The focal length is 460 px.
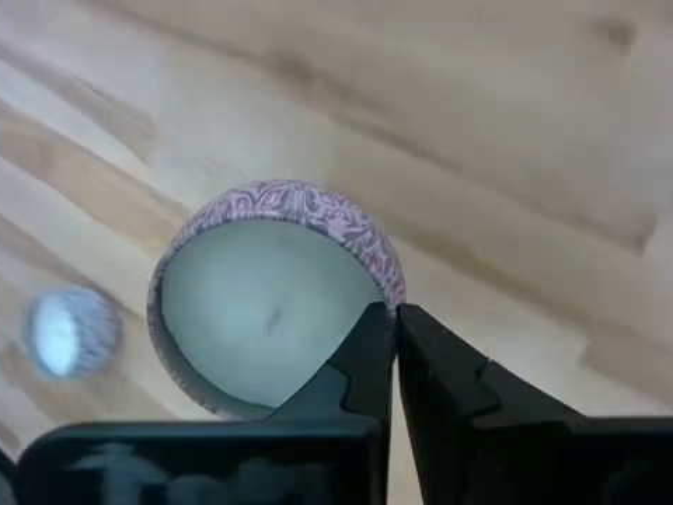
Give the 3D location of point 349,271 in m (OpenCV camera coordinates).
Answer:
(0.003, 0.004, 0.108)

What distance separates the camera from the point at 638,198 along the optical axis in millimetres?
197

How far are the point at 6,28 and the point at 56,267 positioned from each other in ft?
0.650

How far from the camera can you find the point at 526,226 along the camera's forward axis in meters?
0.218

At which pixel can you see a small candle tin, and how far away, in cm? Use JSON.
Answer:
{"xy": [77, 333], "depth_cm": 31.0}

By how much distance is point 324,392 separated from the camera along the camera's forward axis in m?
0.065

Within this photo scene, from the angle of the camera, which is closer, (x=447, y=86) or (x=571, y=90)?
(x=571, y=90)

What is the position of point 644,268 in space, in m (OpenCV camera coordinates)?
(0.139, 0.007, 0.197)

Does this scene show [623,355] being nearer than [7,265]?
Yes

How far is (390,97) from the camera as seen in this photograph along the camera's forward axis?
24.4 centimetres

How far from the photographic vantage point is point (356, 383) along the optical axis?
2.65 inches

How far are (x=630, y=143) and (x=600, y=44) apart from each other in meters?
0.048

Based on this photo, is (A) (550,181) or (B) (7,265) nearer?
(A) (550,181)

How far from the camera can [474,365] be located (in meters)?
0.073

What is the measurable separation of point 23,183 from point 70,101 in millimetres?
84

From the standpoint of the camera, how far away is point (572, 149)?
208mm

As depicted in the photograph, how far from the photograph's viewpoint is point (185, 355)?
12.0cm

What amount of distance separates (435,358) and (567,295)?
0.541 ft
